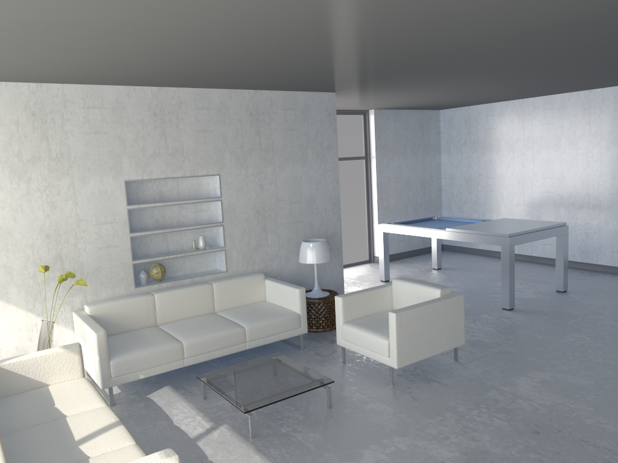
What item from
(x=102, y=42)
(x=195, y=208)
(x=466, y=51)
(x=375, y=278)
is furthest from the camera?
(x=375, y=278)

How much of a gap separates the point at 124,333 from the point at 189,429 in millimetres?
1332

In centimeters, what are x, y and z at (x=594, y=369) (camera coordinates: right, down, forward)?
(226, 110, 425)

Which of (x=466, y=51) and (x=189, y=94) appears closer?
(x=466, y=51)

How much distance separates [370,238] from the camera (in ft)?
29.2

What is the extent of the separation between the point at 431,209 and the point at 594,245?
9.07 ft

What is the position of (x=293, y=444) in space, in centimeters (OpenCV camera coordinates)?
(-10, 134, 338)

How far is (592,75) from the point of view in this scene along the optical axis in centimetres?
573

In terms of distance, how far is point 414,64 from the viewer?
4.41m

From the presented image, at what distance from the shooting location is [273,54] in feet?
12.0

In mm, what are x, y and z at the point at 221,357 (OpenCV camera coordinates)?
(-808, 1165, 4957)

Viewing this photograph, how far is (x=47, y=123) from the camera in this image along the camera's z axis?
4.38m

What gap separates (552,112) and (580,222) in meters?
1.63

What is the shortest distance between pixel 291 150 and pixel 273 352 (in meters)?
2.15

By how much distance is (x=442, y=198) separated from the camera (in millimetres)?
9581

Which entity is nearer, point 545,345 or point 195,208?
point 545,345

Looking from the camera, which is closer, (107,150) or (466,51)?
(466,51)

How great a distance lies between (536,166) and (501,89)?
190cm

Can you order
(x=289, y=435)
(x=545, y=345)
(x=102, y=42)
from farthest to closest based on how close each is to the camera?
(x=545, y=345), (x=289, y=435), (x=102, y=42)

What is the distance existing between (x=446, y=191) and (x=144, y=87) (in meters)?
6.12

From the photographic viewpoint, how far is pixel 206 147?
17.0 ft

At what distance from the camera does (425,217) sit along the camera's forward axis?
786cm

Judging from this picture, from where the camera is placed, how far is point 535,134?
796cm
